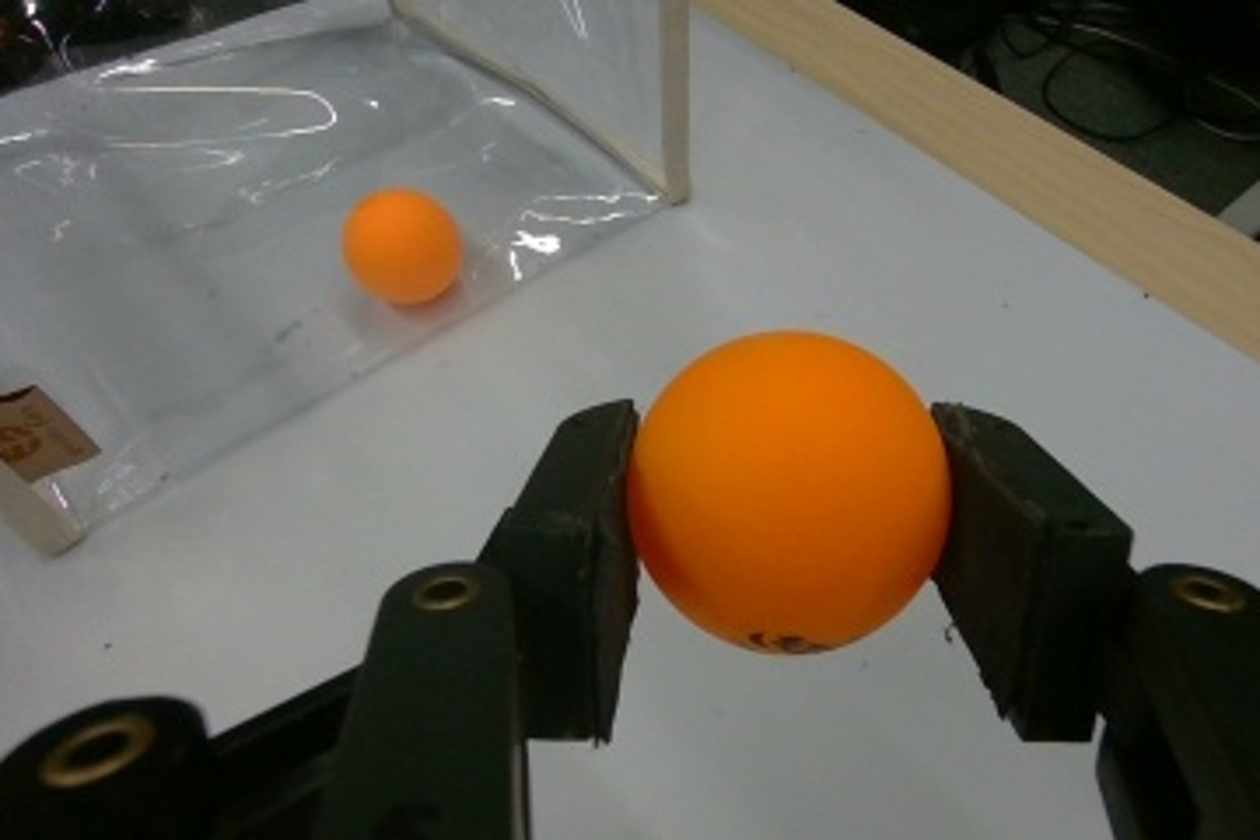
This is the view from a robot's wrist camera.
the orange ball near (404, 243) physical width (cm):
3.8
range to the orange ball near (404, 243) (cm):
25.7
